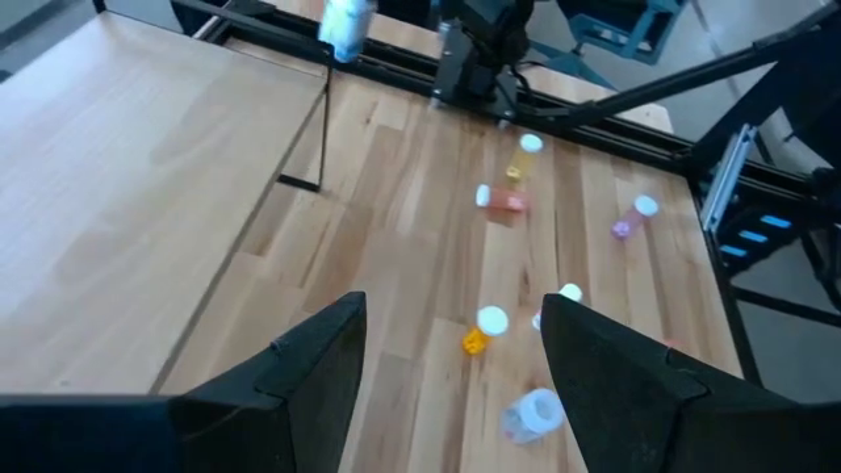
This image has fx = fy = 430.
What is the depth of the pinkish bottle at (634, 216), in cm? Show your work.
Actual size ≈ 6.4 cm
Opposite edges: (615, 237), (652, 199)
Size in the image = √((652 − 615)² + (237 − 199)²) = 53 px
Distance = focal length × actual size / size in the image = 430 × 6.4 / 53 = 51.9 cm
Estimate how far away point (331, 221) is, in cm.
47.1
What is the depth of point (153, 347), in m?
0.219
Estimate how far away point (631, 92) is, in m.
0.591
